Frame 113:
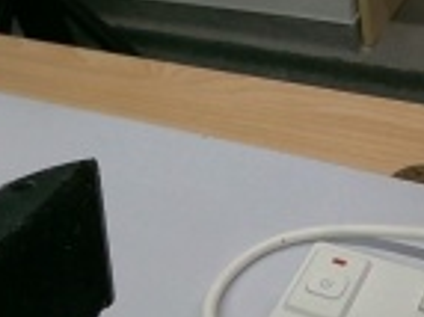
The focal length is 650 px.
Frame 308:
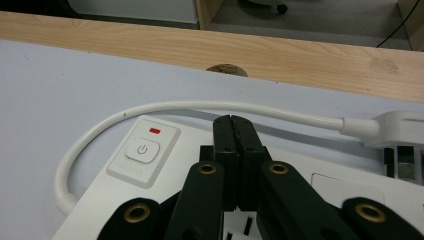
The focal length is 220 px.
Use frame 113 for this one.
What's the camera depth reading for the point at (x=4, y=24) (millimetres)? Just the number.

1661

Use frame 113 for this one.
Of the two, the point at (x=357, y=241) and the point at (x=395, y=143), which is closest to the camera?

point at (x=357, y=241)

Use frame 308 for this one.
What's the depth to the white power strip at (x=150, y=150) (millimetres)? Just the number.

119

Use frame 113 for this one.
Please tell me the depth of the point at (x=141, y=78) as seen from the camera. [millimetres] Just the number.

565

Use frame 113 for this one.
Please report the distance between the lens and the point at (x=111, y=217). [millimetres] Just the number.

408

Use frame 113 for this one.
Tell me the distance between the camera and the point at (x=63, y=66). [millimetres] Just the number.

610

